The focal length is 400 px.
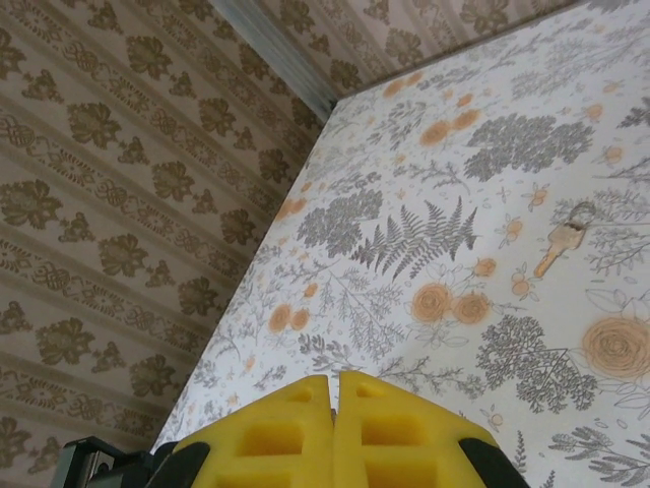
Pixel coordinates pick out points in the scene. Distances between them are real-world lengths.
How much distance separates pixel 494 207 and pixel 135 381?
0.569 meters

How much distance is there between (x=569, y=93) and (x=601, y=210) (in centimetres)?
15.2

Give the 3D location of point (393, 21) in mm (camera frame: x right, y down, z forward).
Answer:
(103, -347, 616)

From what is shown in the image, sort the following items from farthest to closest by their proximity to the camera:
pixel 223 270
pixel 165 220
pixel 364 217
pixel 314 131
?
pixel 314 131 > pixel 223 270 > pixel 165 220 > pixel 364 217

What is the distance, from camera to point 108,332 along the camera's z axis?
1.917 feet

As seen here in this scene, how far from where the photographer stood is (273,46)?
735 millimetres

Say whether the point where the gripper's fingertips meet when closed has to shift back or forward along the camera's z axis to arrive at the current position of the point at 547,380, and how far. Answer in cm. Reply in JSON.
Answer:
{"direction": "forward", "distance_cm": 17.2}

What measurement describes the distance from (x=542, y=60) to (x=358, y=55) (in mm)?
350

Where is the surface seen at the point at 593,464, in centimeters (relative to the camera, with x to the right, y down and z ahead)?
(15.4, 12.7, 22.7)

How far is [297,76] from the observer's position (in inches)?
30.53

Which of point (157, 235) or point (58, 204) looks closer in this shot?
point (58, 204)

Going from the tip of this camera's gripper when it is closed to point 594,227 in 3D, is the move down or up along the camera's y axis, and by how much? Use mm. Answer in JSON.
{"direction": "up", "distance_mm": 48}

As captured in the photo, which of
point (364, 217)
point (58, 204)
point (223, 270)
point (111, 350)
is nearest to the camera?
point (364, 217)

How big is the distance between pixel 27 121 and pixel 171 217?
0.223 metres

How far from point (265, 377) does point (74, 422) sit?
0.317m

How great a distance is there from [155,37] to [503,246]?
60.7 centimetres

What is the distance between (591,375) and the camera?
9.84 inches

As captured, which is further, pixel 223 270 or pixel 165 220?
pixel 223 270

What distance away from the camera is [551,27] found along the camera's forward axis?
1.503 feet

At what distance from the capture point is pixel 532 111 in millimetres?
407

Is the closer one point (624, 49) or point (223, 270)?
point (624, 49)

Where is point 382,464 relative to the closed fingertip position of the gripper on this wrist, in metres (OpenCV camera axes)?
(0.007, -0.003, -0.035)

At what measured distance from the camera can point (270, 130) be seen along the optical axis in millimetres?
760

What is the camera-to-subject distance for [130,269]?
1.982 feet

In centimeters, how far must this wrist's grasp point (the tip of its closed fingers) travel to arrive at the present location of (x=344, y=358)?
31.6

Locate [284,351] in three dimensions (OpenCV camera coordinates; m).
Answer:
(-0.051, 0.127, 0.468)

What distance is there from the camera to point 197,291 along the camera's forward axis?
671 millimetres
